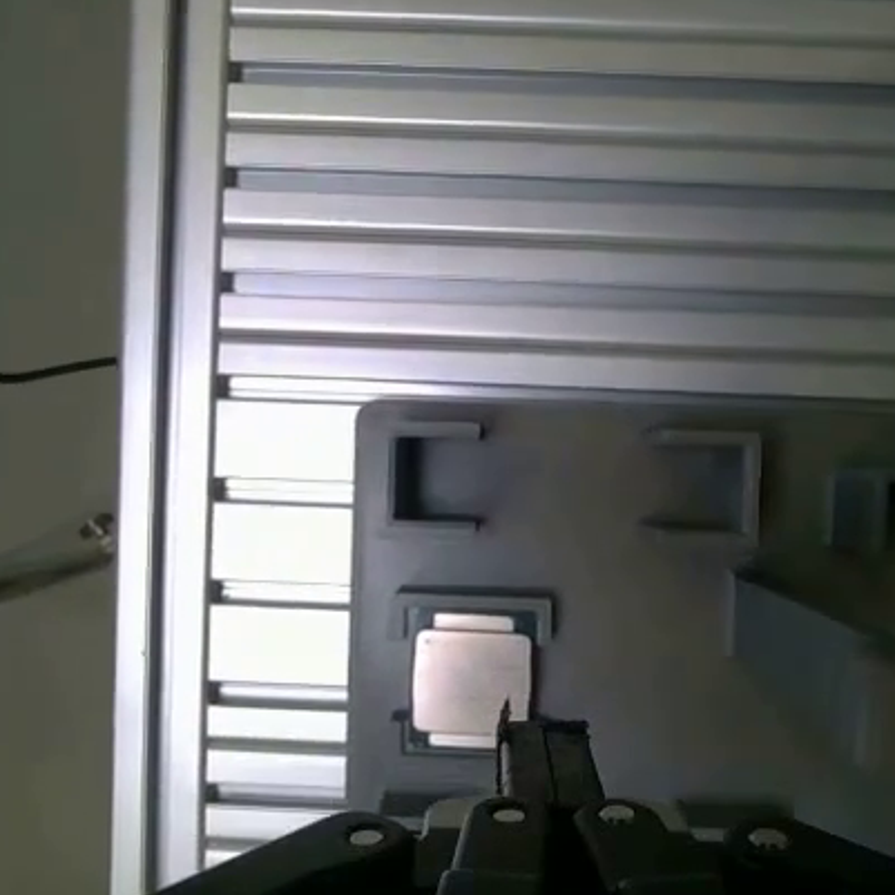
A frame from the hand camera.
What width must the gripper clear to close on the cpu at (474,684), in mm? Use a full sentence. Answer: Width-wise, the cpu at (474,684) comes in at 43mm.
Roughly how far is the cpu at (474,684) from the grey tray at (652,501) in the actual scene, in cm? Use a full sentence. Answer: As the crow flies, the cpu at (474,684) to the grey tray at (652,501) is 9.4cm.
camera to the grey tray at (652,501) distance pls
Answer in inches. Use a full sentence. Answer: From the lens, the grey tray at (652,501) is about 13.0in away.
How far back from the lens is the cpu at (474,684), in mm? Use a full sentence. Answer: Seen from the camera, the cpu at (474,684) lies at a depth of 318mm.
